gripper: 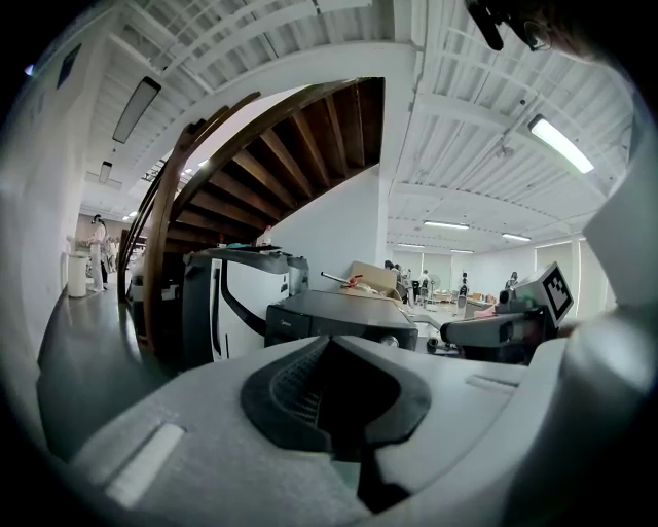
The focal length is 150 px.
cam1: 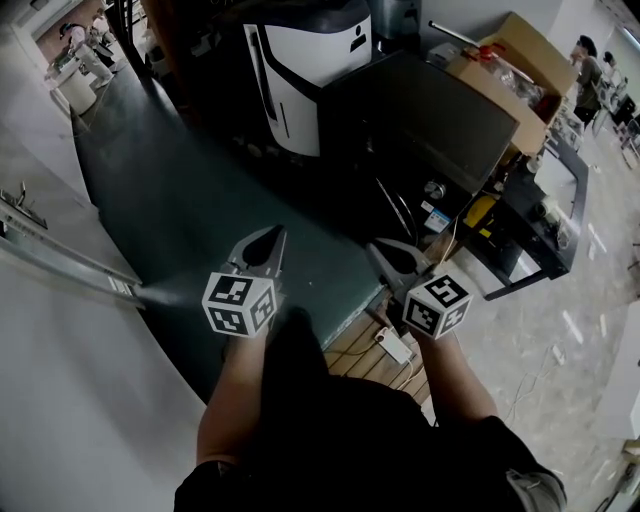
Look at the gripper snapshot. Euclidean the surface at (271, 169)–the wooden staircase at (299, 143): 0.39 meters
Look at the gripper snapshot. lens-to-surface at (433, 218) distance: 3.80 meters
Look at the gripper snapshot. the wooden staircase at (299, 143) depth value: 1.21 meters
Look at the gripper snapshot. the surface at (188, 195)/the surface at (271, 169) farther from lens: the surface at (271, 169)
